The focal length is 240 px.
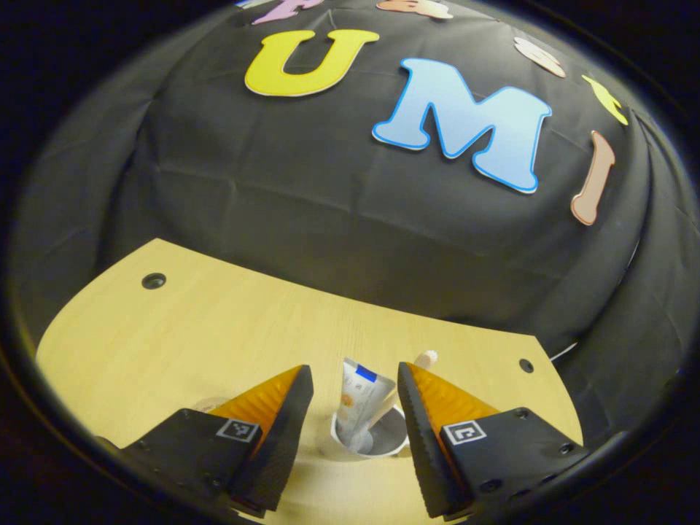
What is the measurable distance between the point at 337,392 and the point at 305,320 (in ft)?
0.57

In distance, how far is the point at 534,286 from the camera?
474 millimetres

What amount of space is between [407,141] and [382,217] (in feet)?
0.63

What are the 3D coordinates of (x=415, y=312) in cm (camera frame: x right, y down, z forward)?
(16.3, 14.1, 54.8)

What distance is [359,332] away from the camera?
43.6cm

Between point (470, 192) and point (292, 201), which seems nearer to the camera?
point (470, 192)

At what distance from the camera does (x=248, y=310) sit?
15.89 inches

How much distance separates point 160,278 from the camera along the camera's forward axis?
15.21 inches

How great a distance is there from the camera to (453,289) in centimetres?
51.0

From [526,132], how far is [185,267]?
2.784 feet

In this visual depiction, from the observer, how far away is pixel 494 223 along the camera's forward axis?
1.410 ft

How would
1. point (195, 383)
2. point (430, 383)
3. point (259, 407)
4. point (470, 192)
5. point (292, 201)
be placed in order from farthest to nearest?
1. point (292, 201)
2. point (470, 192)
3. point (195, 383)
4. point (430, 383)
5. point (259, 407)

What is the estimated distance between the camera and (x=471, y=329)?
1.633 feet

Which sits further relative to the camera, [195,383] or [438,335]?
[438,335]

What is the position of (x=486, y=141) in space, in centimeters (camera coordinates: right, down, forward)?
(27.8, -28.8, 35.7)

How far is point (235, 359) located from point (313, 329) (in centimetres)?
15.9

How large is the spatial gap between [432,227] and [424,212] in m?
0.04

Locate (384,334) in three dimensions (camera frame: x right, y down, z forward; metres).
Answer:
(0.068, 0.163, 0.442)

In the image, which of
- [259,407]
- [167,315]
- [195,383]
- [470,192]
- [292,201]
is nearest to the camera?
[259,407]

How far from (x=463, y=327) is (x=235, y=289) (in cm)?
53.4

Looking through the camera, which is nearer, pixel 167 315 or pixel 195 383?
pixel 195 383

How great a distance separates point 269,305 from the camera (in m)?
0.43

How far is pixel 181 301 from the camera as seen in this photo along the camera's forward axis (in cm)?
36.2
